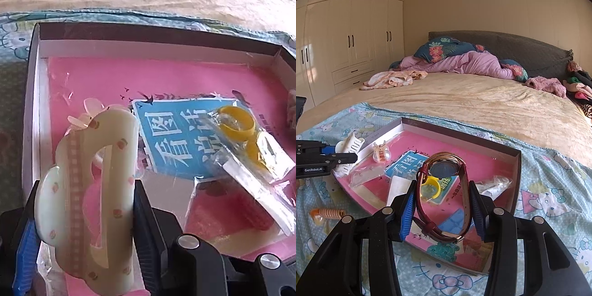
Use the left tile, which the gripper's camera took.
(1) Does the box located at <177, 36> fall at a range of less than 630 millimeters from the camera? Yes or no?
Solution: yes
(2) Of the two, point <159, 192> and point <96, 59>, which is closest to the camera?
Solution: point <159, 192>
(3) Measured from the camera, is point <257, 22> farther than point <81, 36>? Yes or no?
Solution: yes
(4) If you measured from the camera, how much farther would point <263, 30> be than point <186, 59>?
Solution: ~148 millimeters
